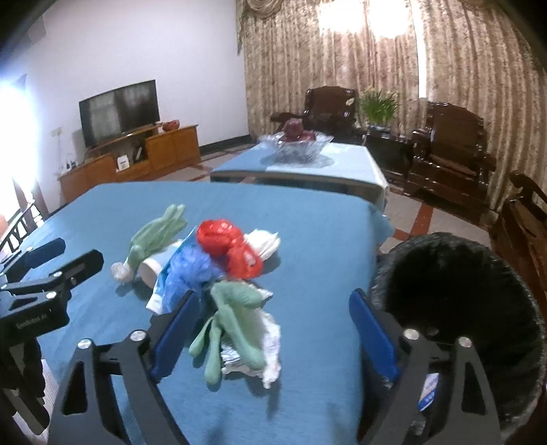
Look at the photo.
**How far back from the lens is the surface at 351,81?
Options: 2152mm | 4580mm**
2152mm

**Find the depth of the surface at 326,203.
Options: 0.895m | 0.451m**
0.451m

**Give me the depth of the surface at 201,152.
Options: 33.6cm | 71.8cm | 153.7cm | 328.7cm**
328.7cm

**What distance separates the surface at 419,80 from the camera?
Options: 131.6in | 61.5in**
61.5in

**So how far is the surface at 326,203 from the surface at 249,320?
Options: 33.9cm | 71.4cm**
33.9cm

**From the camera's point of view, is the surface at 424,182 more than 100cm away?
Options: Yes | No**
Yes

